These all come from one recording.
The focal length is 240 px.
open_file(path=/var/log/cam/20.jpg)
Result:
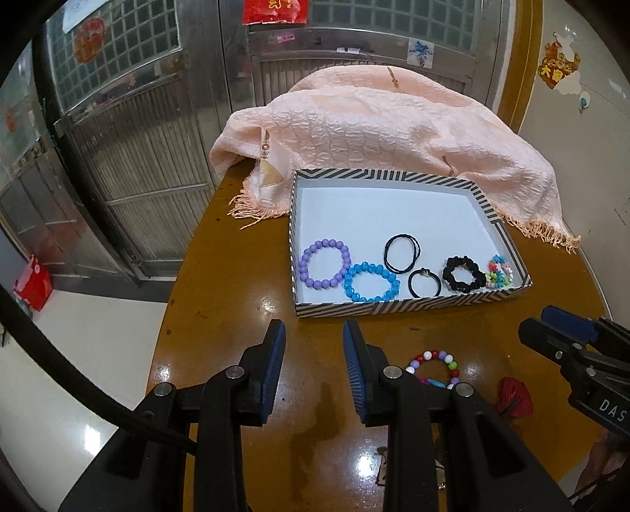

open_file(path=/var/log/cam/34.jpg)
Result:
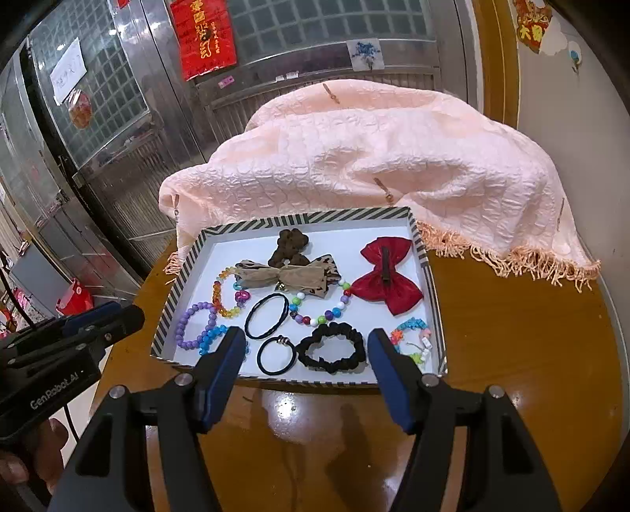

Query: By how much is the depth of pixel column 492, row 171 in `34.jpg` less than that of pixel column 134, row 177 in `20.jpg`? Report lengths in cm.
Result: 51.3 cm
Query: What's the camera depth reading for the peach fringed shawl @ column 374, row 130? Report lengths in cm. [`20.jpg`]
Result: 34.0 cm
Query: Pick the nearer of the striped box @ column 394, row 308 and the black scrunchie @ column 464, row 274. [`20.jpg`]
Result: the striped box
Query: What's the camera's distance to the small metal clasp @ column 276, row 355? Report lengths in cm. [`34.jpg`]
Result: 25.4 cm
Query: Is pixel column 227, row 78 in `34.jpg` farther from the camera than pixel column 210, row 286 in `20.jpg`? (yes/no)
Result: yes
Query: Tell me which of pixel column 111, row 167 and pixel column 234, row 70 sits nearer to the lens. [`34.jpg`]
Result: pixel column 234, row 70
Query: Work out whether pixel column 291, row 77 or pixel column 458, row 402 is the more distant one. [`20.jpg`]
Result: pixel column 291, row 77
